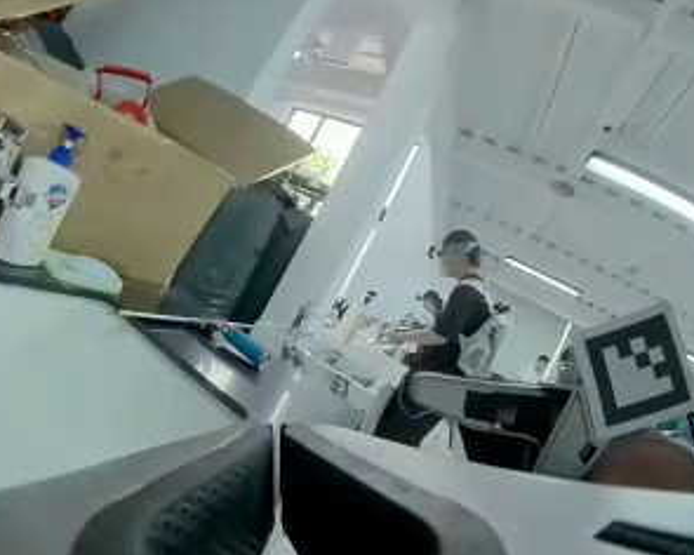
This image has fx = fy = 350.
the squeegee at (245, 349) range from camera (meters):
0.584
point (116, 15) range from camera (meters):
1.294
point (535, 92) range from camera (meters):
2.415
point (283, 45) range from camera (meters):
1.012
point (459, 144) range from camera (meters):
3.453
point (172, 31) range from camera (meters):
1.137
